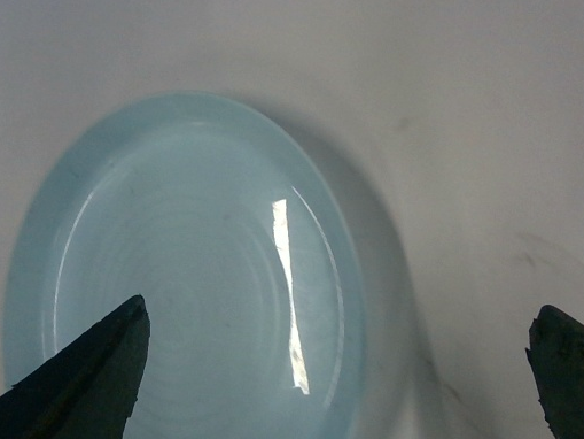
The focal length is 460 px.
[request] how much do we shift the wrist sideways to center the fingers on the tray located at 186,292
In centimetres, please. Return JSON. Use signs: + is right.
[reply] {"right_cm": -5.5}
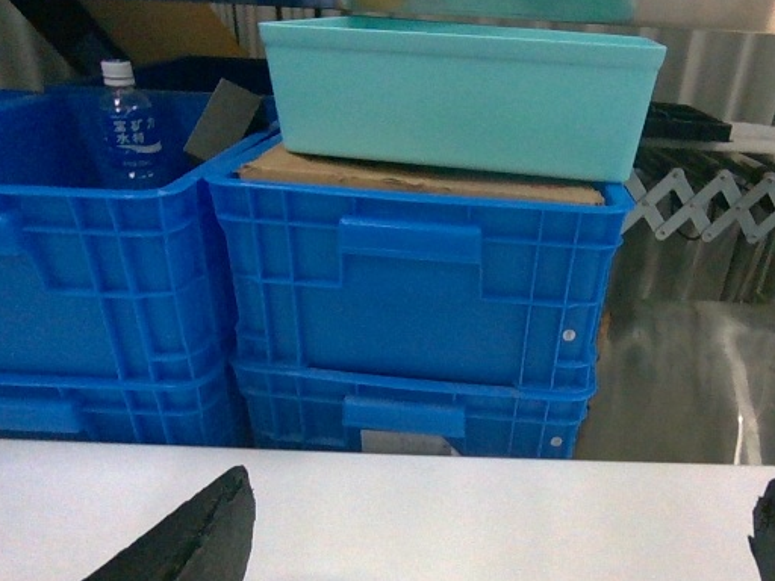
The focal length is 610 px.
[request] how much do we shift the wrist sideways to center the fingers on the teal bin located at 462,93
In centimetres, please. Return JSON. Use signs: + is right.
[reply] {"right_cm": -0.4}
